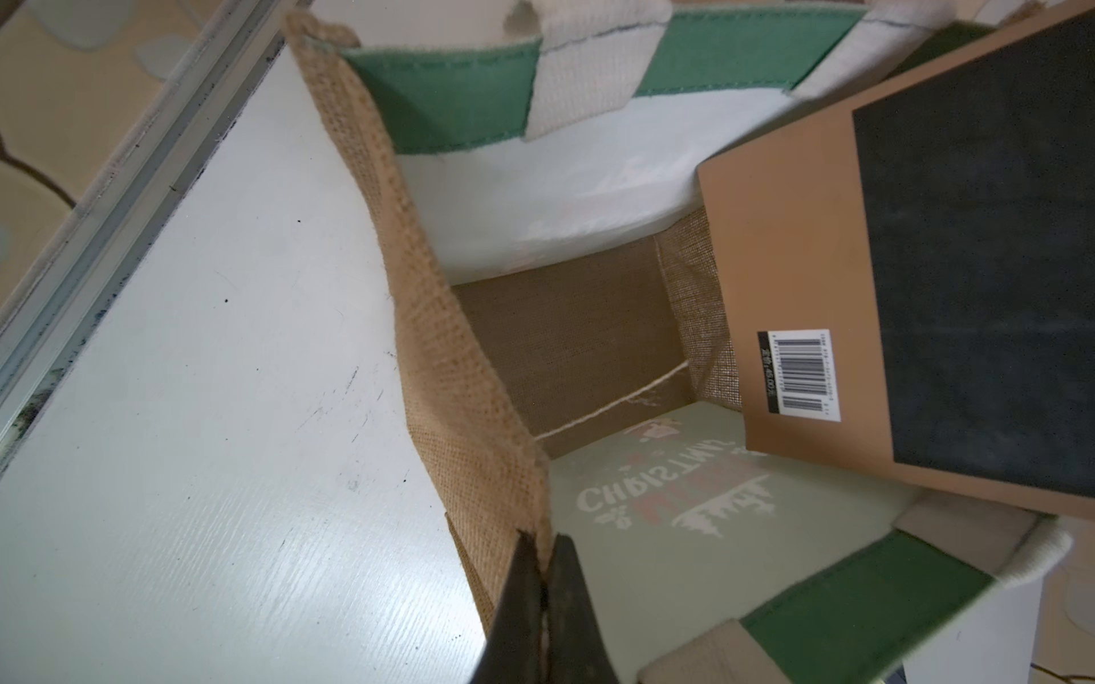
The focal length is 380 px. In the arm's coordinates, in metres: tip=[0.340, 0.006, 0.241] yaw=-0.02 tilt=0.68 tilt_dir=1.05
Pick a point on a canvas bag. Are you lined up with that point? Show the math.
Canvas bag: at (503, 400)
Going straight down, the gripper lands at: (443, 440)
Error right in the picture ≈ -0.015 m (as if seen from straight overhead; perspective puts the point's pixel right of the landing spot)
Error up in the picture ≈ 0.037 m
Picture right, in the arm's axes = (cos(yaw), sin(yaw)) = (cos(-0.02), sin(-0.02)) = (1.000, -0.020)
Picture up, in the arm's axes = (-sin(yaw), cos(yaw)) = (0.020, 1.000)
Move = error right · picture right + error up · picture up = -0.015 · (1.000, -0.020) + 0.037 · (0.020, 1.000) = (-0.014, 0.037) m
New position = tip + move = (0.340, 0.006) + (-0.014, 0.037) = (0.326, 0.043) m
Length of the move = √((-0.014)² + 0.037²) = 0.040 m
Lined up (within 0.02 m)? 0.040 ≥ 0.02, so no
